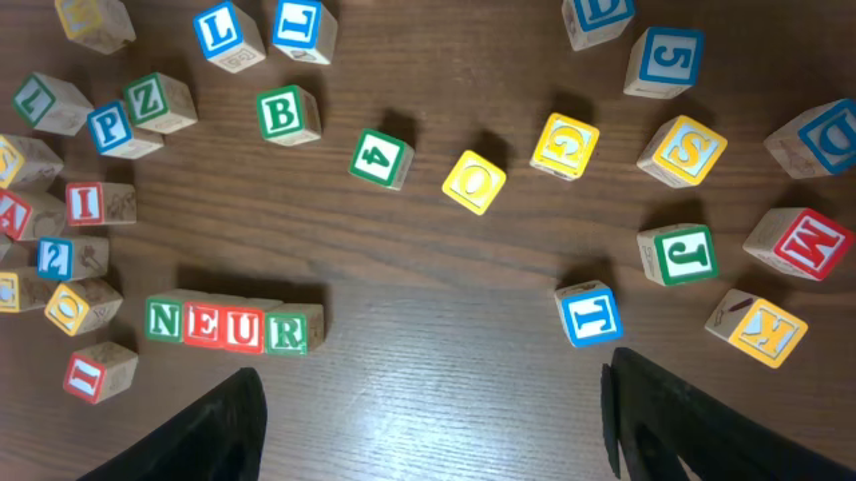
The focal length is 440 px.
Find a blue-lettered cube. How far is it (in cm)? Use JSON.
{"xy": [590, 314], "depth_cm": 25.4}
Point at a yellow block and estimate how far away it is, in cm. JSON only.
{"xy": [690, 148], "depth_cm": 24.0}
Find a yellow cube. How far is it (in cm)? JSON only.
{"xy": [474, 182], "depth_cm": 26.2}
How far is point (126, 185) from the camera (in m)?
0.325
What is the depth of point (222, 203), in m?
0.322
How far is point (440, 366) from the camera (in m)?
0.302
